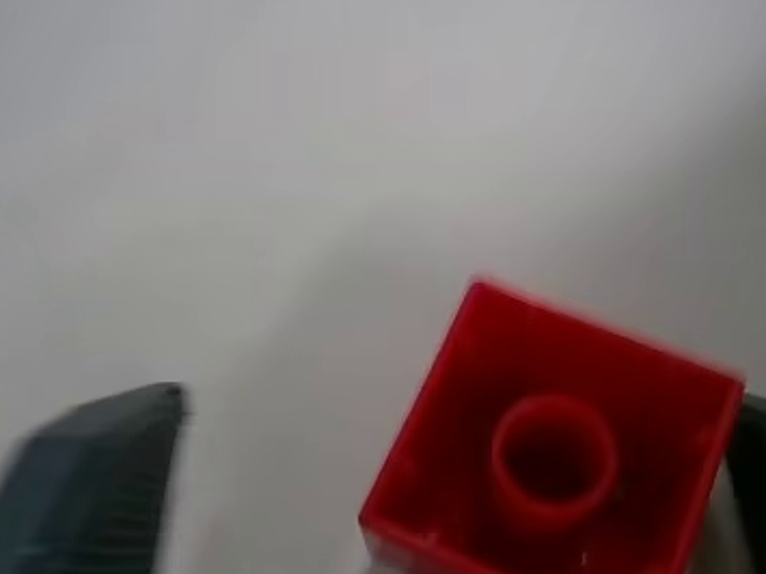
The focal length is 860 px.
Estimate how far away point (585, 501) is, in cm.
8.9
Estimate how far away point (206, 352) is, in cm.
11.8
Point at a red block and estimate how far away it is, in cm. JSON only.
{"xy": [551, 471], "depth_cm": 10.1}
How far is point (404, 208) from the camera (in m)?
0.12
